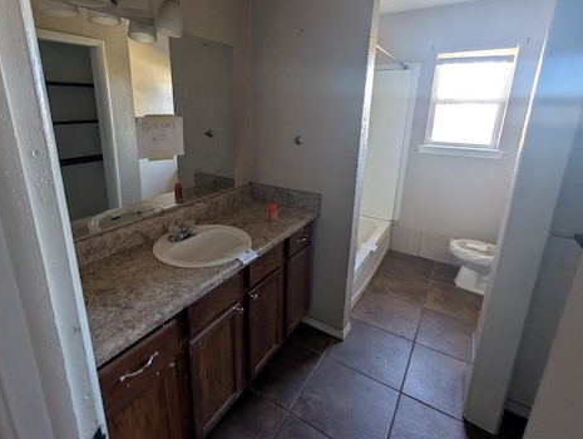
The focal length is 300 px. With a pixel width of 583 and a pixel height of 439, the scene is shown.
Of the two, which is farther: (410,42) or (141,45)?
(410,42)

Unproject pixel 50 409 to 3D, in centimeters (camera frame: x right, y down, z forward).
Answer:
(-35, 27, 44)

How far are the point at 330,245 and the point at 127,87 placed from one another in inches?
57.4

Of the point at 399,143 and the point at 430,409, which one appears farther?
the point at 399,143

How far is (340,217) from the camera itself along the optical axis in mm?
1901

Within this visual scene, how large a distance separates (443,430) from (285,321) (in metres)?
0.91

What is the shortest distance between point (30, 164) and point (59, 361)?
28 centimetres

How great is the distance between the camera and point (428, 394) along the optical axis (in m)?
1.84

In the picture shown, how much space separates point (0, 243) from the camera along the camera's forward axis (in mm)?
333

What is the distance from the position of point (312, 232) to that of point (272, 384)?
90cm

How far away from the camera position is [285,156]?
1947 millimetres

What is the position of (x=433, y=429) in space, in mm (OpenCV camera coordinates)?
(672, 1004, 1663)

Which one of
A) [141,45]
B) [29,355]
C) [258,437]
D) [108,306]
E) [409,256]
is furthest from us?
[409,256]

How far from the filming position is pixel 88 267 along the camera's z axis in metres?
1.20

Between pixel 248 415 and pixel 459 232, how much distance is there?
2.50m

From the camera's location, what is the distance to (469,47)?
8.38ft

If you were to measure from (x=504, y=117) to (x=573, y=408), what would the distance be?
277cm

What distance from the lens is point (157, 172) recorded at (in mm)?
1536

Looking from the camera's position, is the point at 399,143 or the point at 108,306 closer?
the point at 108,306

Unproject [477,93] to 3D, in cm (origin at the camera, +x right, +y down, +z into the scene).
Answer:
(161, -113, 271)

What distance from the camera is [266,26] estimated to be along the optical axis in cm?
174

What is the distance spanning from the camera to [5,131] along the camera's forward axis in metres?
0.30

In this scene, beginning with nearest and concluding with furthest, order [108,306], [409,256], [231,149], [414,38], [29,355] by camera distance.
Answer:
[29,355] < [108,306] < [231,149] < [414,38] < [409,256]
